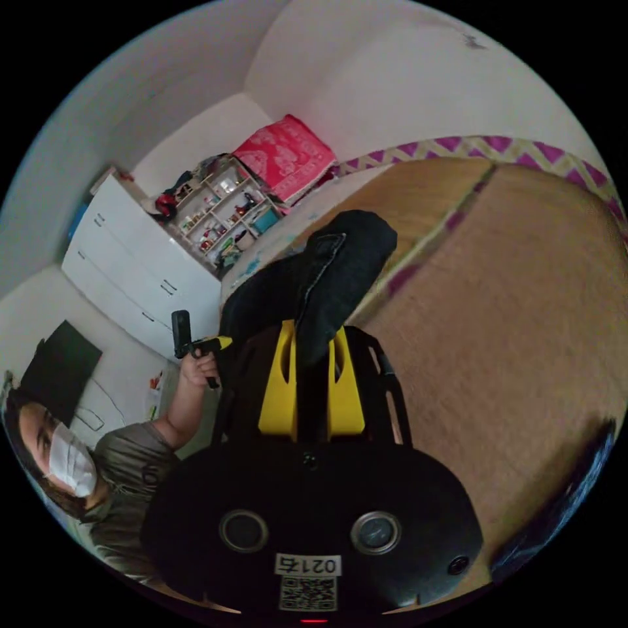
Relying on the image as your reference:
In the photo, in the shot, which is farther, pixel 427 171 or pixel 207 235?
pixel 207 235

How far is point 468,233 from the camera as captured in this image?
474mm

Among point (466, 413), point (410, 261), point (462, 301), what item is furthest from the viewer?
point (410, 261)

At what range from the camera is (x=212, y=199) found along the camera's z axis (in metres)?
2.20

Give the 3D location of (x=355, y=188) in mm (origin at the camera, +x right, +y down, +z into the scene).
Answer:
(374, -1213, 1438)

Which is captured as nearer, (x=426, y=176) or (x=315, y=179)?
(x=426, y=176)

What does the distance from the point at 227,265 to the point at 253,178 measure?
1.34m

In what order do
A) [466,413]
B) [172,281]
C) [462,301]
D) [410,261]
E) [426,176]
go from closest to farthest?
[466,413], [462,301], [410,261], [426,176], [172,281]

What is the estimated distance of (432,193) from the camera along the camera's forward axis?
72.2 cm

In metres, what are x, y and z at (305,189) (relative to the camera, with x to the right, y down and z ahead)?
(-0.132, -1.778, 2.172)

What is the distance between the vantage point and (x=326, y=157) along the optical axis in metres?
1.98

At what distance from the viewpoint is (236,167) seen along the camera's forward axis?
205.3 centimetres

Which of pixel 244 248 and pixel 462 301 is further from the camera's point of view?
pixel 244 248

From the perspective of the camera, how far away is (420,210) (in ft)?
2.27

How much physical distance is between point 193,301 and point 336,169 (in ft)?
8.97

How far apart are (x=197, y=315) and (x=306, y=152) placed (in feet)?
8.76

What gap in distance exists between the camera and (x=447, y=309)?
1.319 ft

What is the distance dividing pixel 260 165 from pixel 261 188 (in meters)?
0.37

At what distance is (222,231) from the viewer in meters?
2.42

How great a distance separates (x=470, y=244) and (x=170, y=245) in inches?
107.32

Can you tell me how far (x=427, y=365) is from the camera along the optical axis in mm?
363

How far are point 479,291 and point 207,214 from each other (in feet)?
10.17

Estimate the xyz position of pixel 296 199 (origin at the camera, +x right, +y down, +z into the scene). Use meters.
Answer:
(-0.259, -1.664, 2.246)
